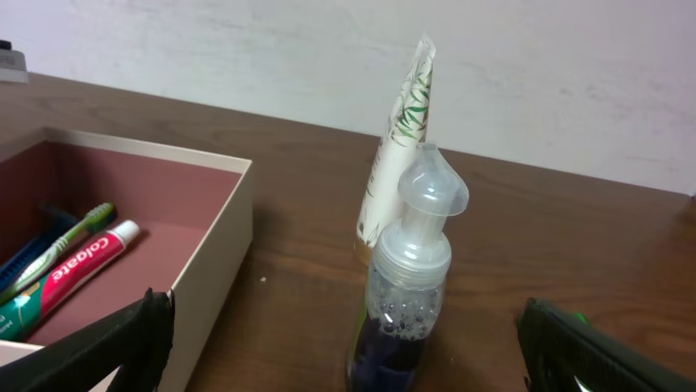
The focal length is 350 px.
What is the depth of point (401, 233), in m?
0.180
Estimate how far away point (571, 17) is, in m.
0.456
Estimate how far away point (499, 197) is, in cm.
49.1
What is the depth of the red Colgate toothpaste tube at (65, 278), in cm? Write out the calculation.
True span ≈ 2.2 cm
Edges: (56, 267), (75, 290)
Span in pixels = sqrt((75 - 56)^2 + (290 - 267)^2) = 30 px
Distance = focal length * true span / span in pixels = 350 * 2.2 / 30 = 25.7 cm
